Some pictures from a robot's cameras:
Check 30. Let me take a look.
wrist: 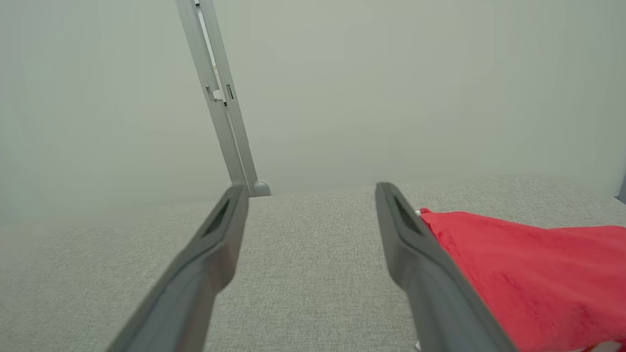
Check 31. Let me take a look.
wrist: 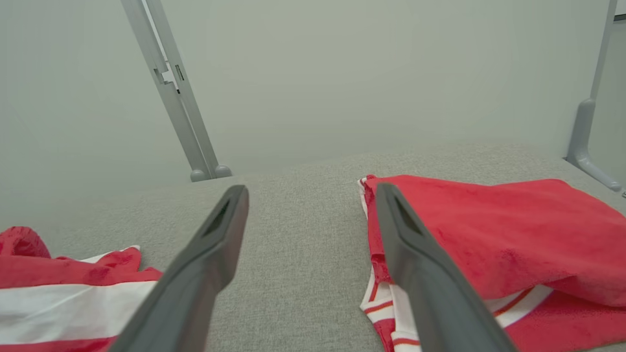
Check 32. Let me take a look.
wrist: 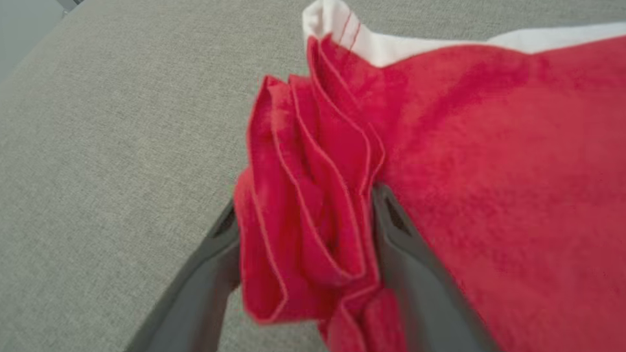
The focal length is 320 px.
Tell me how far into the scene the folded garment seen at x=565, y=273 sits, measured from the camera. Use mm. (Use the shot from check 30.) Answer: Maybe 236 millimeters.
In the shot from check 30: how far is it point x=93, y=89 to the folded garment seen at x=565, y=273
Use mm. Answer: Looks like 955 millimeters.
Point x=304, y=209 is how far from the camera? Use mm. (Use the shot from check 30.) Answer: It's about 453 millimeters away.
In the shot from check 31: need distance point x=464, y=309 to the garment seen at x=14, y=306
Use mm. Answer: About 270 millimeters.
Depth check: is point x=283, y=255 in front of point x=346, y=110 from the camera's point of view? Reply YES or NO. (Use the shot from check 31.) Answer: YES
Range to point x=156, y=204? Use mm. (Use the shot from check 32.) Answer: Roughly 210 millimeters from the viewpoint.
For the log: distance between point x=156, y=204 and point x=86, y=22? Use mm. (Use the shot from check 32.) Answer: Around 372 millimeters.
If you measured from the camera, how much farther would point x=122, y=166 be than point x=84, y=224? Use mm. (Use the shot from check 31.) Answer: Around 399 millimeters, I think.
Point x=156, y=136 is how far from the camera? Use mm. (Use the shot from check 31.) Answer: Roughly 790 millimeters from the viewpoint.
